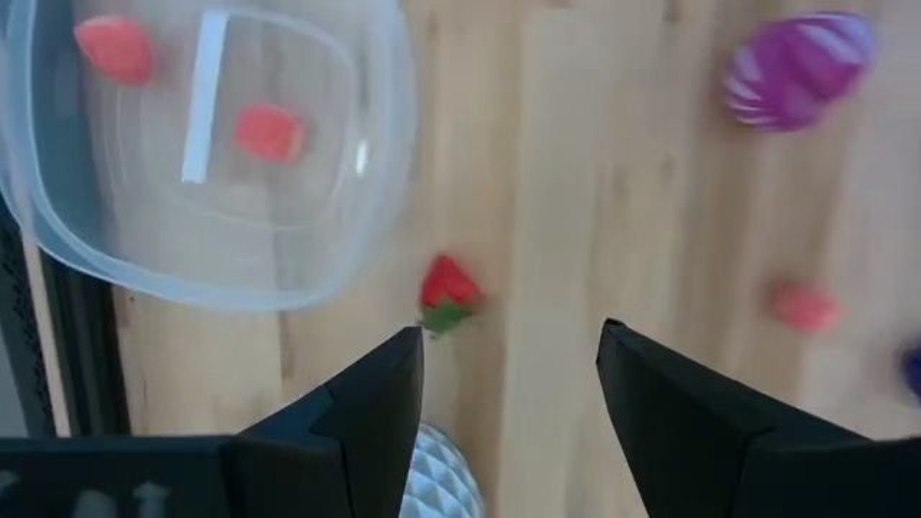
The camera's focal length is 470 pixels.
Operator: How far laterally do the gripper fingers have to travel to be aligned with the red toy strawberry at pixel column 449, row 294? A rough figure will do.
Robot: Left by 0.02 metres.
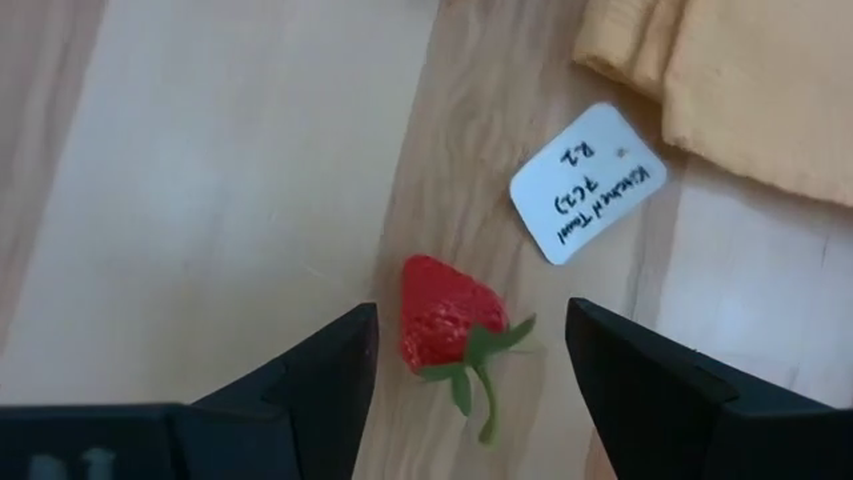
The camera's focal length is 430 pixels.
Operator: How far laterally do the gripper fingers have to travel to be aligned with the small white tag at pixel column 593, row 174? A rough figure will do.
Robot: Right by 0.05 metres.
